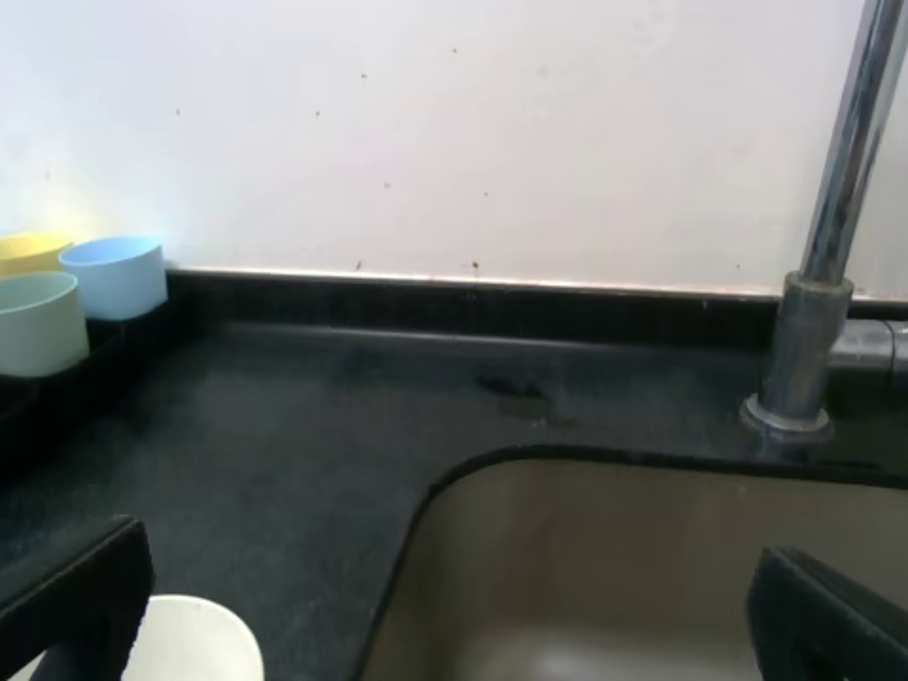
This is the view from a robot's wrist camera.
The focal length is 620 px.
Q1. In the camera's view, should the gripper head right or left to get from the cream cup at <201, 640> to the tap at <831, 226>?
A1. right

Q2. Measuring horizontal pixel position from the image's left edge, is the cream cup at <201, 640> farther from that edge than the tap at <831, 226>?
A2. no

